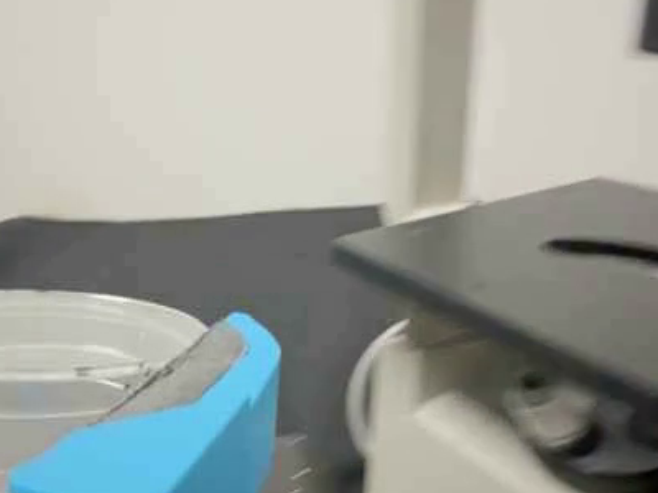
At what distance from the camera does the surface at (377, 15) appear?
101.0 centimetres.

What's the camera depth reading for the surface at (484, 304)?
26.2 centimetres.

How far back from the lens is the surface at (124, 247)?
95.1 centimetres.

